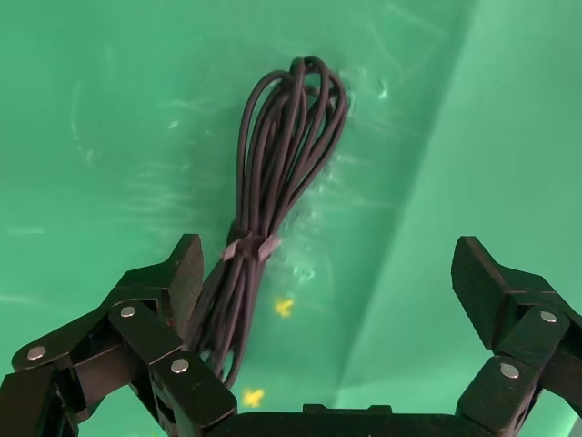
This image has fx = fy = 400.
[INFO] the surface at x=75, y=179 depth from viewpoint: 22.1 cm
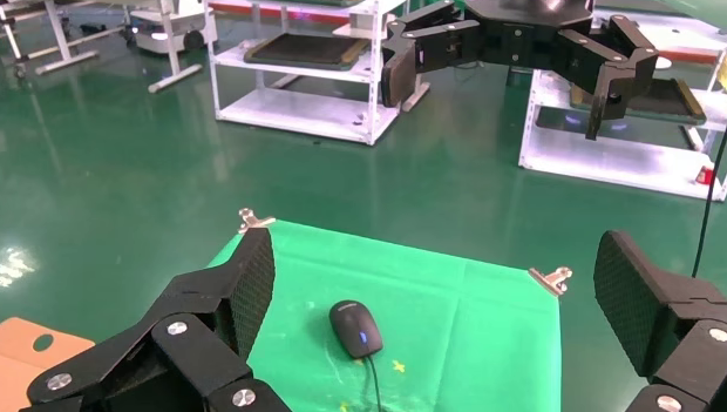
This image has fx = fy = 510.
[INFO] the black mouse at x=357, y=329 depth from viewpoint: 69.9 cm
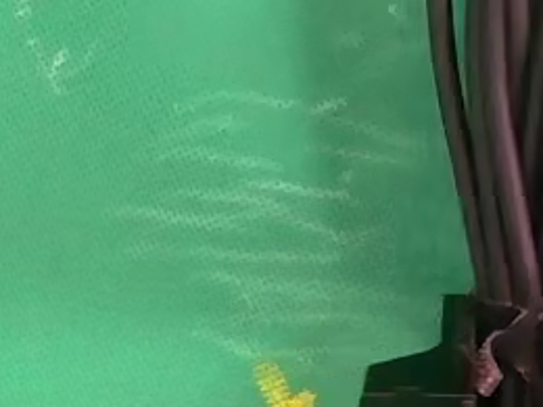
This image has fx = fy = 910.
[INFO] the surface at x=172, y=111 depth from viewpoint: 18.2 cm
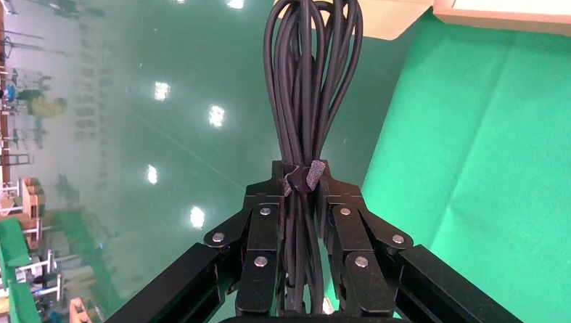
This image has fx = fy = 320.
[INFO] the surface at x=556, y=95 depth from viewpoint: 32.1 cm
